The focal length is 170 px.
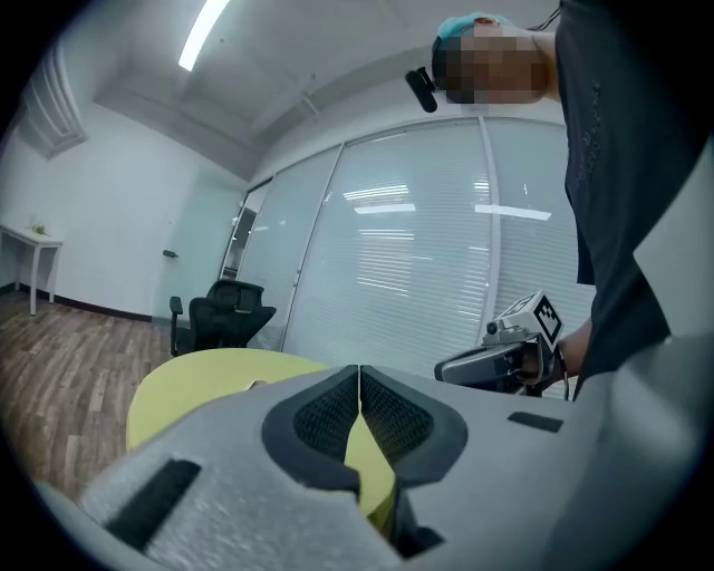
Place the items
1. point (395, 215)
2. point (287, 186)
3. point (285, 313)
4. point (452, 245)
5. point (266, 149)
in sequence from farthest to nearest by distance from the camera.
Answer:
1. point (266, 149)
2. point (287, 186)
3. point (285, 313)
4. point (395, 215)
5. point (452, 245)

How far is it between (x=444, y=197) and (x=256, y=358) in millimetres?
1179

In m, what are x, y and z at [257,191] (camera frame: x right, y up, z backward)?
(-1.579, 1.509, -2.300)

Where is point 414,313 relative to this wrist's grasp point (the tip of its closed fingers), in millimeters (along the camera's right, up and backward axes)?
(252, -76, -596)

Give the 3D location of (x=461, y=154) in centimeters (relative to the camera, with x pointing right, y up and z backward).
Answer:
(60.1, 73.6, -71.6)

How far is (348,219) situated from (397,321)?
68.5 centimetres

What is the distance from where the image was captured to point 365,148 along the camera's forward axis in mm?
1107

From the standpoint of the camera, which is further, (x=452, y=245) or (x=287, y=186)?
(x=287, y=186)

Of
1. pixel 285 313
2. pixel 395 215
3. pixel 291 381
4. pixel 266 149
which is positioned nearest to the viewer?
pixel 291 381

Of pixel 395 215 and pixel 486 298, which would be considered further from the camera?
pixel 395 215

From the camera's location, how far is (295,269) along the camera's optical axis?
1.17 metres

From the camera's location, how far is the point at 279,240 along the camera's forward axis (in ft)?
4.51

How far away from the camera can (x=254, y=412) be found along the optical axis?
5.0 centimetres

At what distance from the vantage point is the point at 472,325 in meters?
0.58

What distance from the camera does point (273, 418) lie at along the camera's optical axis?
0.156 feet

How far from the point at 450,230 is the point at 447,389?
798 mm

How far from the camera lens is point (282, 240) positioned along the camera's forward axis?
1.34 meters

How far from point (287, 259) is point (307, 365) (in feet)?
2.69

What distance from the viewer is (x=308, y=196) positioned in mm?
1312

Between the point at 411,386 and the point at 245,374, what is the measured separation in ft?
2.22

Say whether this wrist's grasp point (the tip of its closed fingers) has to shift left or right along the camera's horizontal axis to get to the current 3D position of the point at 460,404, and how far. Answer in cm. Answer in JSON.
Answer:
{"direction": "right", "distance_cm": 3.4}

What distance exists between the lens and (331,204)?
1.13m

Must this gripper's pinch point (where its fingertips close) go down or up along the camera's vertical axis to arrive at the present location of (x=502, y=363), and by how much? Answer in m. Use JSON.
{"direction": "down", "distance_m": 0.033}

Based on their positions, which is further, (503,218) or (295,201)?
(295,201)

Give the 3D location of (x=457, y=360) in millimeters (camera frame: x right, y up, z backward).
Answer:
(119, -89, -167)

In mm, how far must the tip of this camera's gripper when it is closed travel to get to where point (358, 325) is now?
735

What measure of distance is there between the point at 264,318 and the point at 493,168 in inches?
60.41
